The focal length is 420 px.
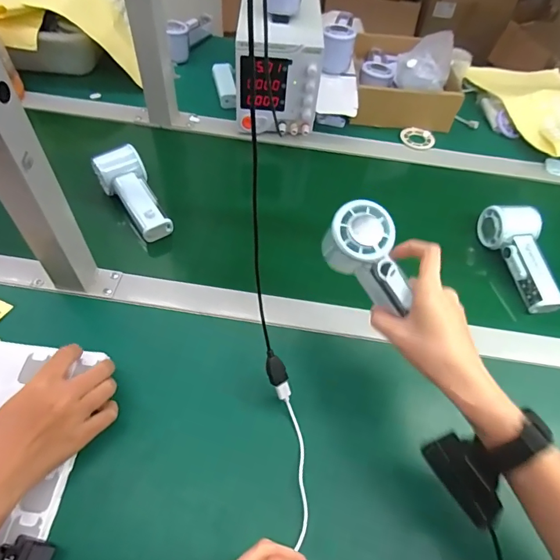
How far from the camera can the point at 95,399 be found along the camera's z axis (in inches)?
15.35

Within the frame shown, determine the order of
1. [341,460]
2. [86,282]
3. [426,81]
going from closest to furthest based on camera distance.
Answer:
[86,282] < [341,460] < [426,81]

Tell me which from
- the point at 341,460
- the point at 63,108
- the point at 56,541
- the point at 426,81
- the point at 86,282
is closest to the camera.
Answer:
the point at 56,541

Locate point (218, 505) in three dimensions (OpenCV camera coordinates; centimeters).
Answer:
(-5.7, 21.0, 39.3)

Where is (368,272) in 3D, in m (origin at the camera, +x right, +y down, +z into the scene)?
(0.083, -0.007, 0.397)

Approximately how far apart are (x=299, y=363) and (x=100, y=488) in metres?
0.307

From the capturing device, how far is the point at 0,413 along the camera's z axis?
36.2 centimetres

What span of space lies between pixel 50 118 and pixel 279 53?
17.59 inches

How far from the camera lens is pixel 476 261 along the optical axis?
627 mm

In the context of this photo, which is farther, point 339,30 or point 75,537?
point 339,30

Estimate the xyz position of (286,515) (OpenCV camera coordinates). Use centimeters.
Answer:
(0.5, 21.2, 38.0)

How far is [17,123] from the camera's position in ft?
1.128

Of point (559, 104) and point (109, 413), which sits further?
point (559, 104)

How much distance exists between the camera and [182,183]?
2.760ft

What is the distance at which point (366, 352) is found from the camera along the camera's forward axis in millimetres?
600

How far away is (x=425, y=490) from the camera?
1.361 ft

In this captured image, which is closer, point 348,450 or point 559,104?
point 348,450

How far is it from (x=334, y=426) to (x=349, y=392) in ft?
0.168

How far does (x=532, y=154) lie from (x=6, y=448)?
862 millimetres

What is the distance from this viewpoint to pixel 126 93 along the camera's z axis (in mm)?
867

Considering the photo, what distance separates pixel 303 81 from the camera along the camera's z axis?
629 millimetres

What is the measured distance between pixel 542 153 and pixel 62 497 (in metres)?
0.848

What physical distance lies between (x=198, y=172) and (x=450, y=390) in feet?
2.060
